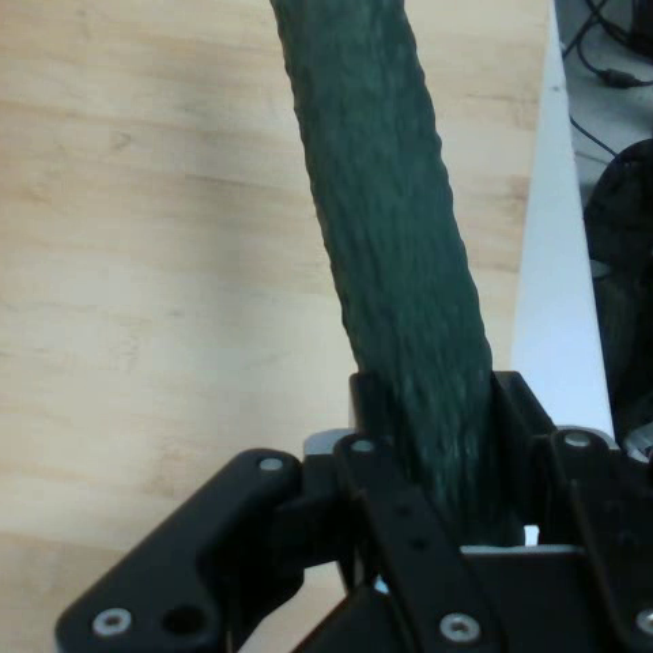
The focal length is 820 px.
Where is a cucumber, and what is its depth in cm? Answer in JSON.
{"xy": [393, 244], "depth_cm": 19.2}
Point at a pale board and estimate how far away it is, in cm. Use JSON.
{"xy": [75, 272], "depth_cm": 36.6}
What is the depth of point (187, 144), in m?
0.39
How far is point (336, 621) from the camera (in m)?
0.11
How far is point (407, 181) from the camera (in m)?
0.19
